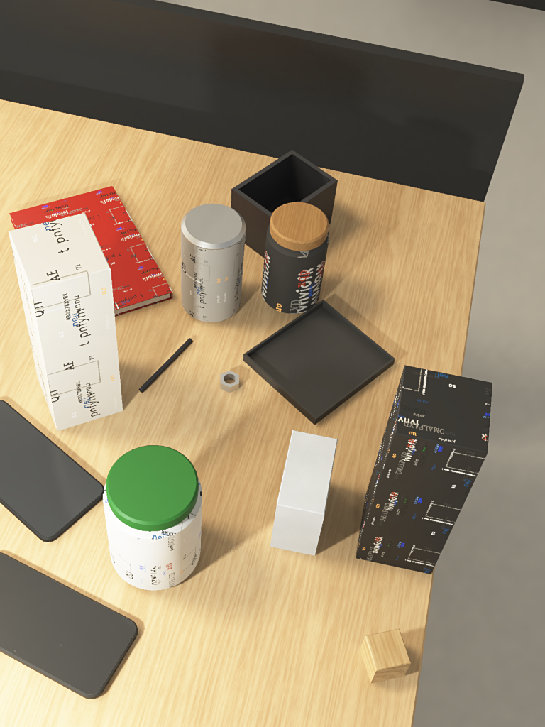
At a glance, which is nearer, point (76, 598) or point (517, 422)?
point (76, 598)

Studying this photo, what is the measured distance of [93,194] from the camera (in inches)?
45.19

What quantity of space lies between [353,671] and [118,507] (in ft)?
0.827

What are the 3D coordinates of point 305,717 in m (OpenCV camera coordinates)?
(0.028, 0.295, 0.801)

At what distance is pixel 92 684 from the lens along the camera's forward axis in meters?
0.797

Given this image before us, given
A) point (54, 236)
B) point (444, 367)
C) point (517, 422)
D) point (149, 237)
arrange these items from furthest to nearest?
1. point (517, 422)
2. point (149, 237)
3. point (444, 367)
4. point (54, 236)

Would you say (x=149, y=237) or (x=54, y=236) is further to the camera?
(x=149, y=237)

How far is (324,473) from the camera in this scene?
854 millimetres

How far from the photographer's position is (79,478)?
91.4 cm

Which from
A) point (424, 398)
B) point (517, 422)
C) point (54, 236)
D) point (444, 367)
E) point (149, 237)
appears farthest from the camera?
point (517, 422)

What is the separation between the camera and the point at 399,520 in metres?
0.824

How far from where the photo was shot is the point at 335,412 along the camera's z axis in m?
0.993

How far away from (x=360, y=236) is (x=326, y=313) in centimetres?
13.5

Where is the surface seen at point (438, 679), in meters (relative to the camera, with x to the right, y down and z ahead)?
(0.271, 0.517, 1.570)

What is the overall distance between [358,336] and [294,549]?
0.270 meters

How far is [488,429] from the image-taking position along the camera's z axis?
73.6cm

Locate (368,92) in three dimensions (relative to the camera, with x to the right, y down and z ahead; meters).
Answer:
(0.125, -0.353, 1.252)

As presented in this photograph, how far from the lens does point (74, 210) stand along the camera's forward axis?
112.9 cm

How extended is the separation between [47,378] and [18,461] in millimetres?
95

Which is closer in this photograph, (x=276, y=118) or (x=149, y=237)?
(x=149, y=237)

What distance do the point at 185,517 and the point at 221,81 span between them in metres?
0.718

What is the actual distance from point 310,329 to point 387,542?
0.286 meters

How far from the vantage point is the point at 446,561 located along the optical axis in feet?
5.581
